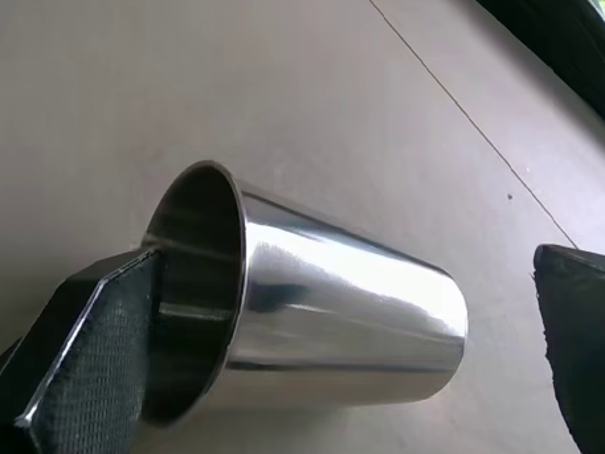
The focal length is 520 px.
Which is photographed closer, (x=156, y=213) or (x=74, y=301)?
(x=74, y=301)

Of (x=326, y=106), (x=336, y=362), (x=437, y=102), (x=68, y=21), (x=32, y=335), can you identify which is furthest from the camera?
(x=437, y=102)

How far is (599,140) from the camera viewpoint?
1.399 feet

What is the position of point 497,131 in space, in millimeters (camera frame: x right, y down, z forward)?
(120, -59, 322)

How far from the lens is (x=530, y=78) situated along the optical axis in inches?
15.98

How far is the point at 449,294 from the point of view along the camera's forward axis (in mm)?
148

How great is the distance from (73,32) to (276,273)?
0.121m

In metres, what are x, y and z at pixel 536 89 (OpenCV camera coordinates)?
(0.181, -0.107, 0.402)

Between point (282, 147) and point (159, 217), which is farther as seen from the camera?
point (282, 147)

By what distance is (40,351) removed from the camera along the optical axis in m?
0.062

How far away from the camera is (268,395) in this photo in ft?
0.345

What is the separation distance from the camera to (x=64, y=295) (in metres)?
0.071

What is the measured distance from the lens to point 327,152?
0.214 m

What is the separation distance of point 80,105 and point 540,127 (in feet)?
1.050

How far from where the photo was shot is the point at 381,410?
166 millimetres

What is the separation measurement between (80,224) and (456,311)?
0.344ft

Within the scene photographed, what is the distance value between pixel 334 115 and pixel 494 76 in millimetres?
194

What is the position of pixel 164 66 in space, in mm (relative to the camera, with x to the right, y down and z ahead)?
(-49, -57, 183)

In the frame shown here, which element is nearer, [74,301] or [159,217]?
[74,301]

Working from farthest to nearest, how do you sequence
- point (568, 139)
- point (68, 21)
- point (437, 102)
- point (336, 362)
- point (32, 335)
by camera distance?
point (568, 139)
point (437, 102)
point (68, 21)
point (336, 362)
point (32, 335)

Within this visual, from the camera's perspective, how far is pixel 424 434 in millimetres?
171

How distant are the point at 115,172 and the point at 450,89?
0.227m

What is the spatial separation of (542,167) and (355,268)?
261mm
